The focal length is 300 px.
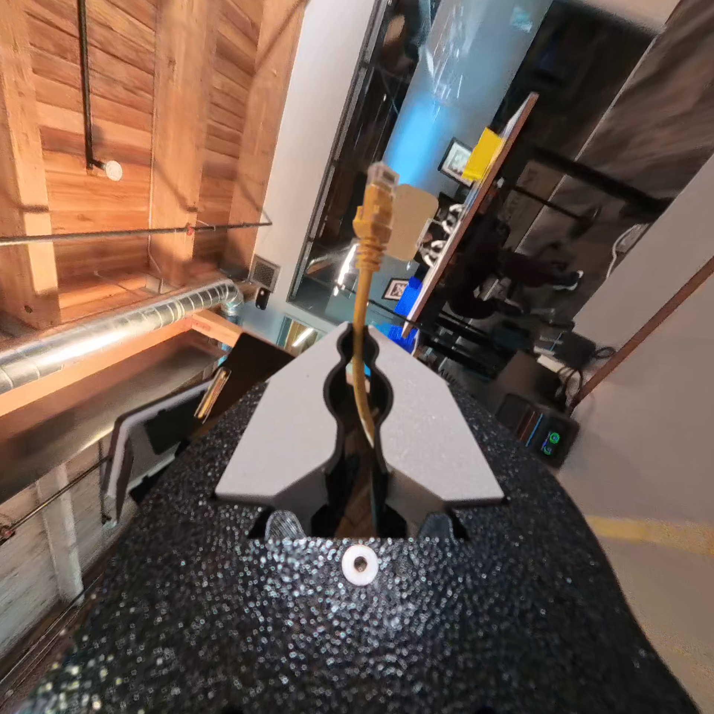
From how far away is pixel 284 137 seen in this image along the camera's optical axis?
11.377 ft

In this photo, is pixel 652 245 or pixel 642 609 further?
pixel 652 245

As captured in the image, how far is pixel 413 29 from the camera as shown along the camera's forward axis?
2.90 meters

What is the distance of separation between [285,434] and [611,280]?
64.2 centimetres

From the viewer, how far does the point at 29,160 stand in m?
1.58

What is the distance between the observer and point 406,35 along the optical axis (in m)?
2.93

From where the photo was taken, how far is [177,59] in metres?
2.25

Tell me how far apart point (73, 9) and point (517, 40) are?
3413 millimetres

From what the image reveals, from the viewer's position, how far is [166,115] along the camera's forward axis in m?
2.44

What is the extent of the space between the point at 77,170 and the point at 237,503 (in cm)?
316.0

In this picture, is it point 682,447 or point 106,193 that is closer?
point 682,447

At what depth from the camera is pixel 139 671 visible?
0.128 feet

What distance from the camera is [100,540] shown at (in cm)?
457.0

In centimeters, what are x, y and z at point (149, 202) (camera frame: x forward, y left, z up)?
(277.7, 192.6, 143.3)

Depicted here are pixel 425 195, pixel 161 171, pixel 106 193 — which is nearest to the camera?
pixel 425 195

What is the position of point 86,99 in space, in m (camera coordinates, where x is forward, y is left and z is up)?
(1.969, 1.778, 1.695)

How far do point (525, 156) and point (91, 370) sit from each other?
124.33 inches
